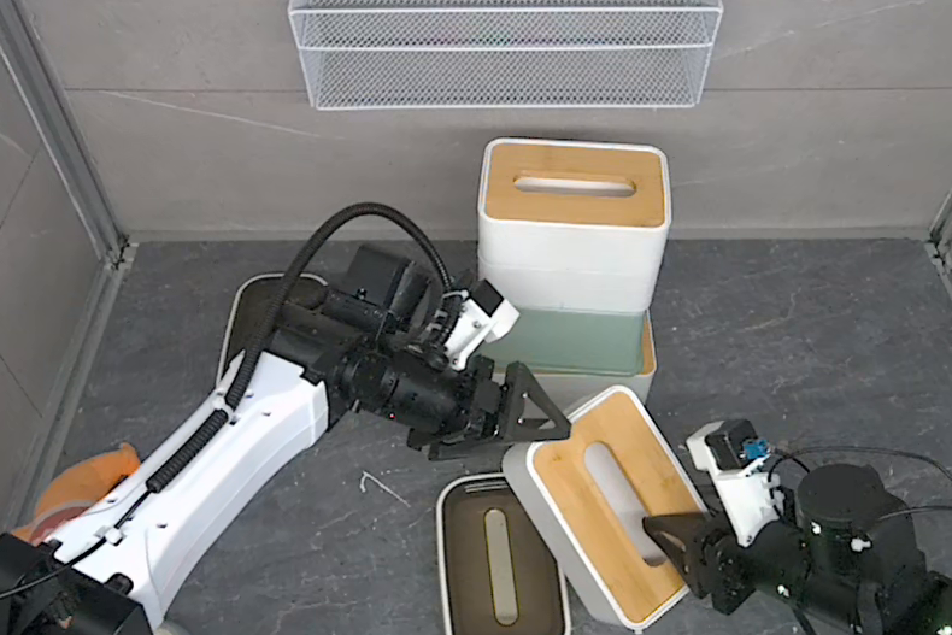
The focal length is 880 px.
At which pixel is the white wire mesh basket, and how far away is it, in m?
(413, 50), 1.008 m
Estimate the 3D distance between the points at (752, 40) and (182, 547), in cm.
86.5
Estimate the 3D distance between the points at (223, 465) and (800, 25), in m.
0.839
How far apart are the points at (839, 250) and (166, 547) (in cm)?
102.9
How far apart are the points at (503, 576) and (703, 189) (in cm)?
61.1
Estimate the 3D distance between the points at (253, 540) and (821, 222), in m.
0.885
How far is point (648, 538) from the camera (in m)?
0.764
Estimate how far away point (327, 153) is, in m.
1.142
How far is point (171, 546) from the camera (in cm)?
46.9
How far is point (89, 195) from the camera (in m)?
1.183
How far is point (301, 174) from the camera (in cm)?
112.4
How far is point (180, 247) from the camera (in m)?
1.226
